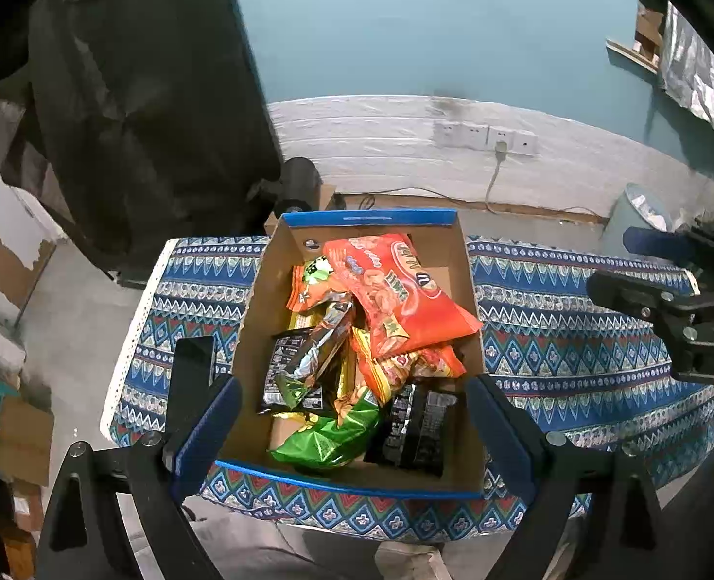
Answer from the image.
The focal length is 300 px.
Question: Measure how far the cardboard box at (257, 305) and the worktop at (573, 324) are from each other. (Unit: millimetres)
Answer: around 433 mm

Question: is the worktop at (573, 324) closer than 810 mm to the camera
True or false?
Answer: true

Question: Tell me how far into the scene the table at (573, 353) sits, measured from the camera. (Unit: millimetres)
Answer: around 335 mm

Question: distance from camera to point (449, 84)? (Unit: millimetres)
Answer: around 651 mm

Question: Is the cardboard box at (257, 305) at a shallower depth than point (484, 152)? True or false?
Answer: true

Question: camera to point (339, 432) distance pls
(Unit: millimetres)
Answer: around 262 mm

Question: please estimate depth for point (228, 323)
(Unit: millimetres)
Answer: around 418 mm

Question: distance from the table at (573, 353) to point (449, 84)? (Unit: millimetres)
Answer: around 731 mm

